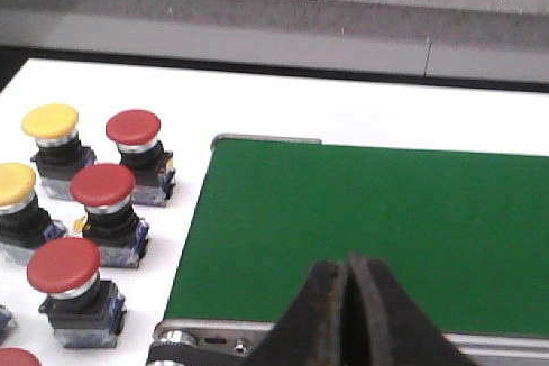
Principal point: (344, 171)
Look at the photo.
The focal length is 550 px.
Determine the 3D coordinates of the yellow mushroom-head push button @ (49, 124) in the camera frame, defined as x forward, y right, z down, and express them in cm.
(39.4, -20.8, -3.3)
